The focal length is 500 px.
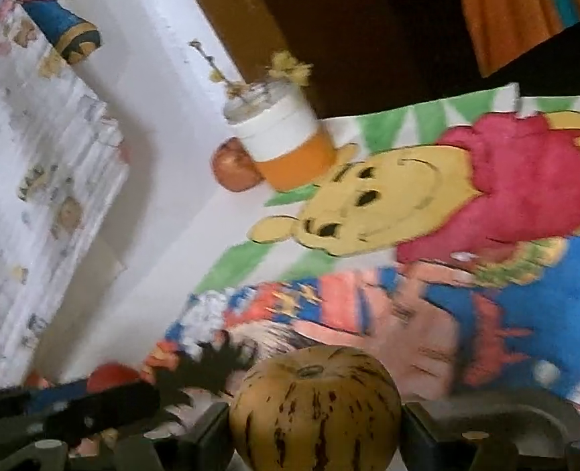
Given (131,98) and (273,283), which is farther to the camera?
(131,98)

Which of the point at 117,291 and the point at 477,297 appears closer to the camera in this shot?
the point at 477,297

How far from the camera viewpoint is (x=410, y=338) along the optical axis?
0.268m

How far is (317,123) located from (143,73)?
0.705 ft

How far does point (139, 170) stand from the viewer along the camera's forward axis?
53.8 cm

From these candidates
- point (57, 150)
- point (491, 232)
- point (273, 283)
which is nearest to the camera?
point (491, 232)

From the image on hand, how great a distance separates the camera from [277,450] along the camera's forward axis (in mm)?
110

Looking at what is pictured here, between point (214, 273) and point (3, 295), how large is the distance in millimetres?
202

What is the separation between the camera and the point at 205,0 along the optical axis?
506 mm

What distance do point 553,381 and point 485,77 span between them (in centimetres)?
66.4

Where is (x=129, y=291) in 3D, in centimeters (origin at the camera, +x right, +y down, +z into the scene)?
(-17.2, 5.7, 51.6)

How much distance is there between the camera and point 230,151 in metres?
0.556

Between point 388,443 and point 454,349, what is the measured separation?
0.145m

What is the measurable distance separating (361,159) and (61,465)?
444mm

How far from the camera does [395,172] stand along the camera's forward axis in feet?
1.445

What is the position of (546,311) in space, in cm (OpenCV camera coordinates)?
(12.5, 3.5, 22.0)

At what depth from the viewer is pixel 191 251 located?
1.720 ft

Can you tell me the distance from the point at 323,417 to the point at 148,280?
0.438m

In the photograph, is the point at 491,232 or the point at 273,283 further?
the point at 273,283

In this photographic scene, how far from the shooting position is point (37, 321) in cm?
41.7

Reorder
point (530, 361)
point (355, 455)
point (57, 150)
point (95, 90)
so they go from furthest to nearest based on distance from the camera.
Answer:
point (95, 90)
point (57, 150)
point (530, 361)
point (355, 455)

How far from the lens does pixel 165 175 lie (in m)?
0.563

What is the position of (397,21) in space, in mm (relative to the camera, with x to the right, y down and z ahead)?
(146, -307, 654)
